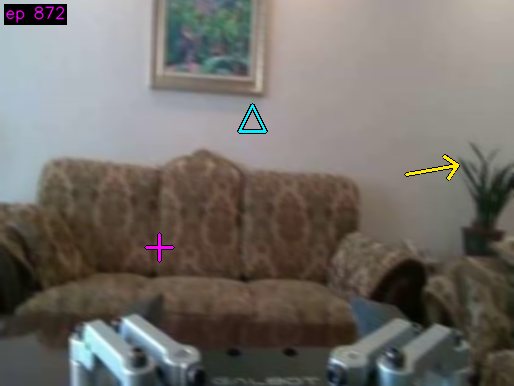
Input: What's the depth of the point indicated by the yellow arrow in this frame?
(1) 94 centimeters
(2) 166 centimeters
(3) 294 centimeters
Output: 3
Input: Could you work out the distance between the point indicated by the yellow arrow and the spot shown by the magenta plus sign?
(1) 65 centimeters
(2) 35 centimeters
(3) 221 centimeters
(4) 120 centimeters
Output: 3
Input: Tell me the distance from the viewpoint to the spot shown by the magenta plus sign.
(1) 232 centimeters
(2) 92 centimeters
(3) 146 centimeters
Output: 1
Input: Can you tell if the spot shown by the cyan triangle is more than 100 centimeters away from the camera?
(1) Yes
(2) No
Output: 1
